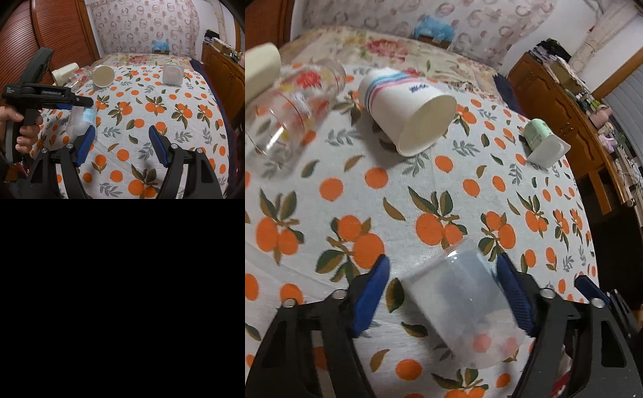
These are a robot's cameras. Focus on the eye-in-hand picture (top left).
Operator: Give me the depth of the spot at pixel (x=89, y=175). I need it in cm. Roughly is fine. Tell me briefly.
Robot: Looks like 12 cm.
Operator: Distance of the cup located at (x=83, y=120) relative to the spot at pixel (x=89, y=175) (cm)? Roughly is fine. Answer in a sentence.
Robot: My estimate is 10 cm.
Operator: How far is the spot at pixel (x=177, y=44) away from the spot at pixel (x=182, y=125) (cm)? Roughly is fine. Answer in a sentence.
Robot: That's roughly 209 cm.
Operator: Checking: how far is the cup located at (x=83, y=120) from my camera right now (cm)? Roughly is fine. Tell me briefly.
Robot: Around 15 cm.
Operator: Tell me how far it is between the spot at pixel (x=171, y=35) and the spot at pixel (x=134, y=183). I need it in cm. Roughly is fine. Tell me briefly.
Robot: 222 cm
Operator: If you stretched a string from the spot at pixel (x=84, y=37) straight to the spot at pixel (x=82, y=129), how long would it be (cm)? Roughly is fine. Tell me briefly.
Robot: Around 143 cm, point to point.
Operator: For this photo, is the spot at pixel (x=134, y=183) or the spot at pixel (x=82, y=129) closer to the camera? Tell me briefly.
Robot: Going with the spot at pixel (x=134, y=183).
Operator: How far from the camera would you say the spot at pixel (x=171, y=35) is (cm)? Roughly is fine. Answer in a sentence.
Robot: I'd estimate 137 cm.
